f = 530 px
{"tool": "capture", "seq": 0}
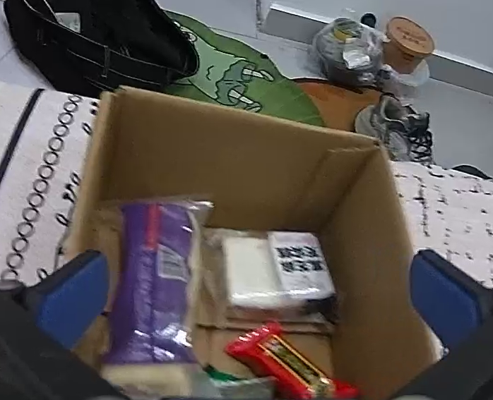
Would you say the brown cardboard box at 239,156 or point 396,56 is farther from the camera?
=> Point 396,56 lies farther out.
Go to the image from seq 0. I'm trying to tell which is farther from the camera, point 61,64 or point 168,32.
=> point 168,32
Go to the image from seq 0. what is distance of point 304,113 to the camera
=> About 117.3 cm.
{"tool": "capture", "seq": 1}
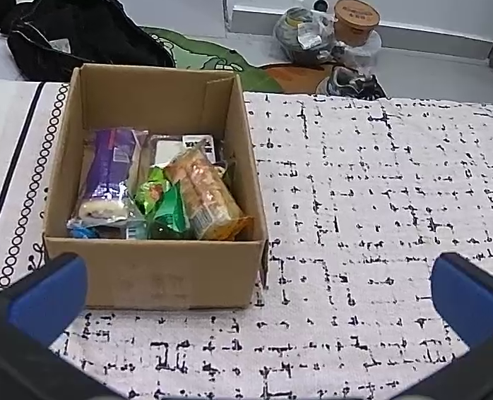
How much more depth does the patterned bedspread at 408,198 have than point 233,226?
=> 14.4 cm, approximately.
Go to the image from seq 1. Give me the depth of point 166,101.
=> Somewhere near 50.3 cm.
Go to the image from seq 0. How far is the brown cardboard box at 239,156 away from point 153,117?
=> The distance is about 5.3 cm.
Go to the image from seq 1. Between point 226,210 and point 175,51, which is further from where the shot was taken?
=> The more distant is point 175,51.
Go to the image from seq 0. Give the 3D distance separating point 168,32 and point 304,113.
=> It's about 35.5 cm.
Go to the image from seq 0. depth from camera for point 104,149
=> About 25.0 cm from the camera.
